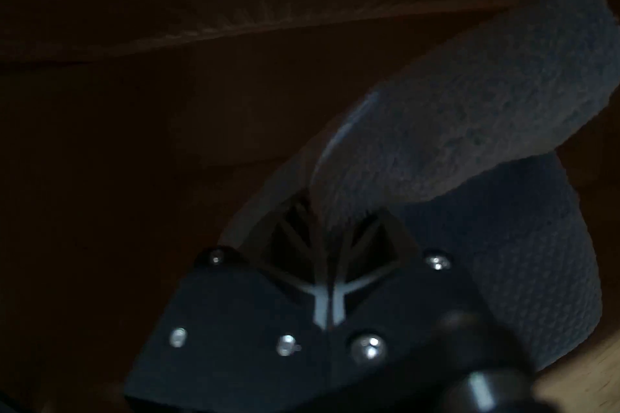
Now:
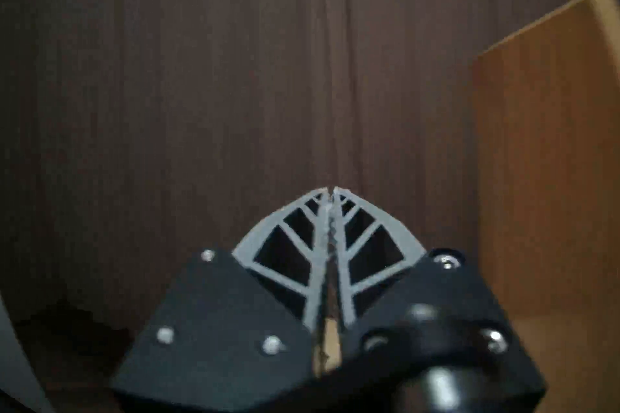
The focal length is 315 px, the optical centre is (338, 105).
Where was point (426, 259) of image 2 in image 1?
on the gripper
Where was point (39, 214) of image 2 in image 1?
out of view
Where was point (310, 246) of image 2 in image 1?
on the gripper
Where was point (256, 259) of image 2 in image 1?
on the gripper
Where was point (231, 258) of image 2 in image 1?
on the gripper
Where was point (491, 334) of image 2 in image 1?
on the gripper
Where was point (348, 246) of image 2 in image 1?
on the gripper
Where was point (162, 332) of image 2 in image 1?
on the gripper
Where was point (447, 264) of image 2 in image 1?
on the gripper
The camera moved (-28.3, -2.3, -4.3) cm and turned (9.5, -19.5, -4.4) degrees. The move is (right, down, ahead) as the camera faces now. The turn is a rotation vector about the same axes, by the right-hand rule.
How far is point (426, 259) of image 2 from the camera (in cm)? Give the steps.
Match in image 1: it moves with the camera, so can't triangulate
Depth ≈ 7.5 cm
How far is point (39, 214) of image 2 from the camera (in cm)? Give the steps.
Match in image 1: out of view, so can't triangulate
Depth ≈ 150.4 cm
